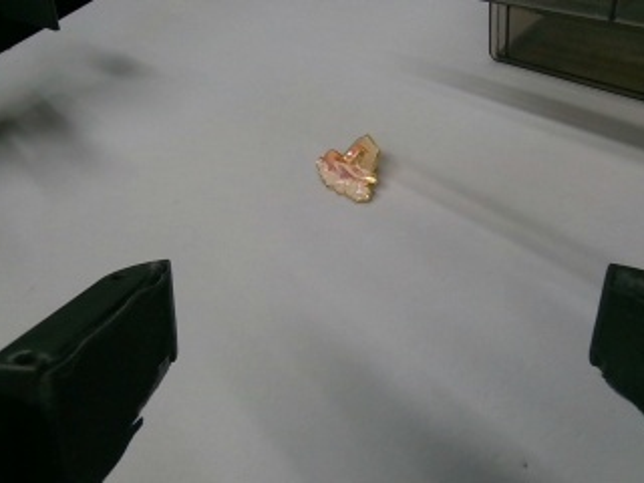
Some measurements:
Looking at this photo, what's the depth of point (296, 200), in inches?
Around 8.7 inches.
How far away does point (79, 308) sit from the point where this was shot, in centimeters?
Around 6.5 centimeters.
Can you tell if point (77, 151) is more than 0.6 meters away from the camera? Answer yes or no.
No.
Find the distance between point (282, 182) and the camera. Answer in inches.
Around 9.1 inches.
